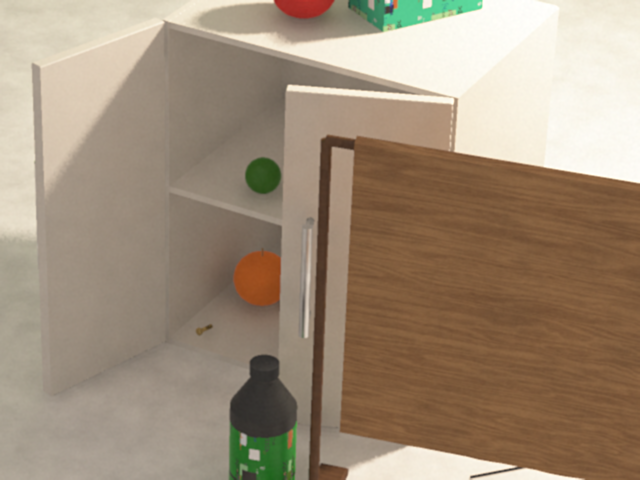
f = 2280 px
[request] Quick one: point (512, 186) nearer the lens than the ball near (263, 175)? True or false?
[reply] true
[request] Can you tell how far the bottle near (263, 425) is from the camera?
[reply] around 226 centimetres
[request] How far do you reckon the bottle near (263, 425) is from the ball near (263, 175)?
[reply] around 32 centimetres
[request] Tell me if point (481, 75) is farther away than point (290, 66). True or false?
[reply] false
